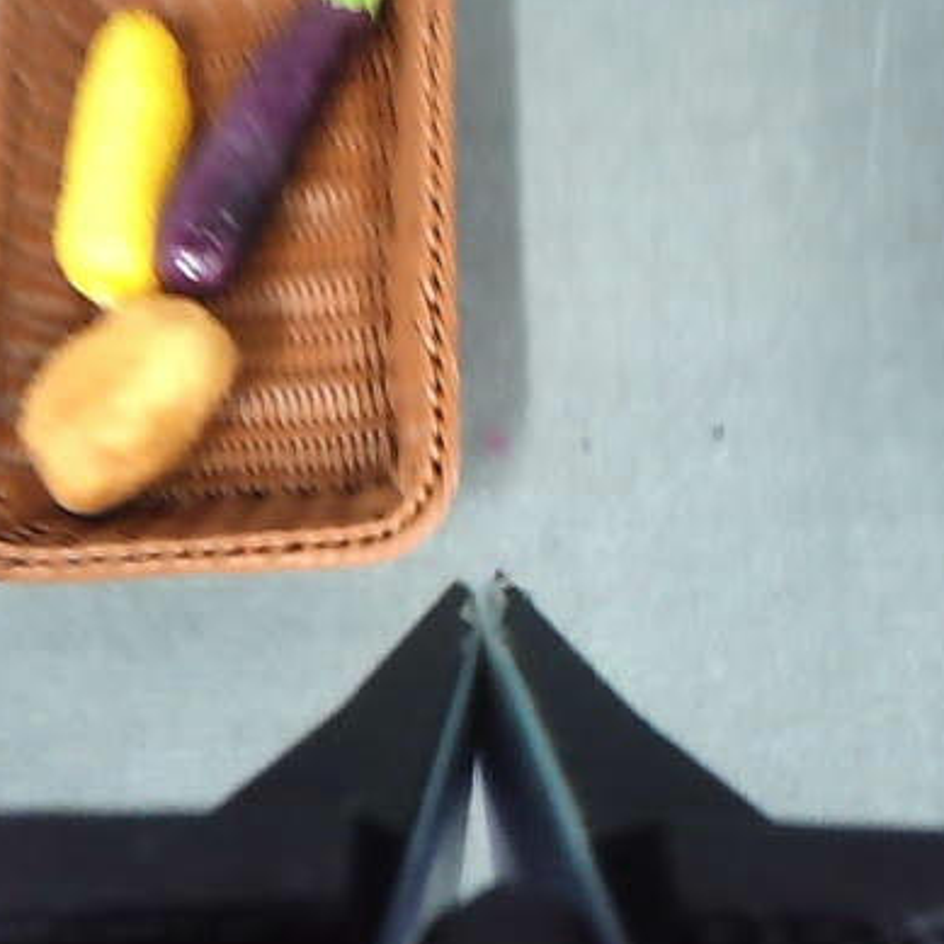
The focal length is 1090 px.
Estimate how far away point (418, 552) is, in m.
0.441
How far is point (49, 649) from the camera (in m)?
0.452
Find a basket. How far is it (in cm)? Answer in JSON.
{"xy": [406, 180], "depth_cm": 43.5}
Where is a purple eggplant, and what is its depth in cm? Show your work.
Position in the image: (253, 134)
Edge pixels: (234, 95), (310, 137)
Apparent span = sqrt((310 - 234)^2 + (137 - 95)^2) = 87 px
True span ≈ 3.4 cm
Depth = focal length * true span / apparent span = 1090 * 3.4 / 87 = 42.6 cm
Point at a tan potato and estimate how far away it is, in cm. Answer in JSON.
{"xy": [129, 401], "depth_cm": 39.6}
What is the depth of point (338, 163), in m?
0.475
